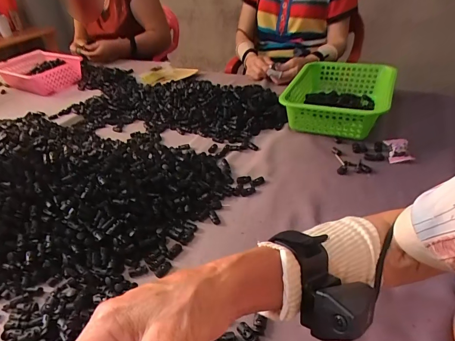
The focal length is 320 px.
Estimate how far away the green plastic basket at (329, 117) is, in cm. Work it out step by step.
Edges: (278, 100), (392, 100)
True span ≈ 28.2 cm
Apparent span = 392 - 278 = 114 px
Depth = focal length * true span / apparent span = 320 * 28.2 / 114 = 79.2 cm
